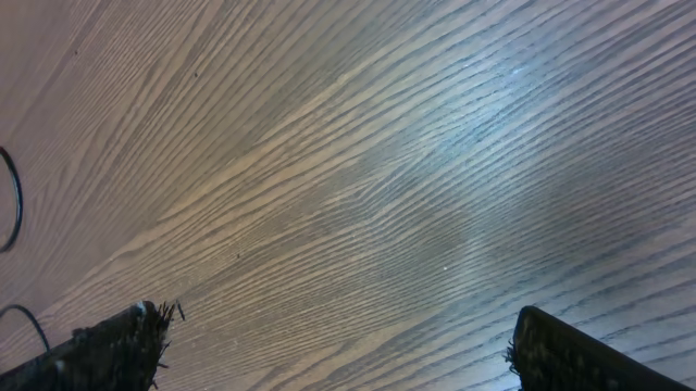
Question: Please verify whether the lens is less than 8 cm from the point at (551, 230). Write 1 for yes and 0 for no.
Answer: 0

Question: Tell me if the point at (135, 354) is beyond 3.9 cm from the camera. Write 1 for yes and 0 for no.
Answer: 1

Question: How far apart, point to point, are the point at (594, 263) and the point at (135, 354)?
Answer: approx. 21 cm

Question: quick check: the point at (420, 290) or the point at (594, 263) closer to cam?
Answer: the point at (594, 263)

Question: Say the depth of the point at (464, 78).
Answer: approx. 20 cm

